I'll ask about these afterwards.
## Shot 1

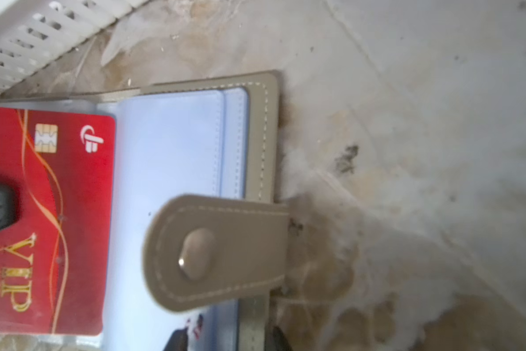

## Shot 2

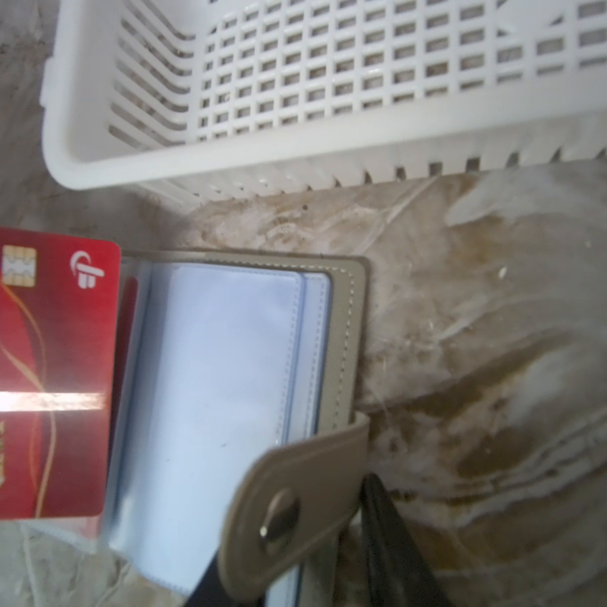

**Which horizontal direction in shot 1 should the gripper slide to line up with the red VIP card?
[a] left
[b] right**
[a]

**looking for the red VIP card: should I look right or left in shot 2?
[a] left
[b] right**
[a]

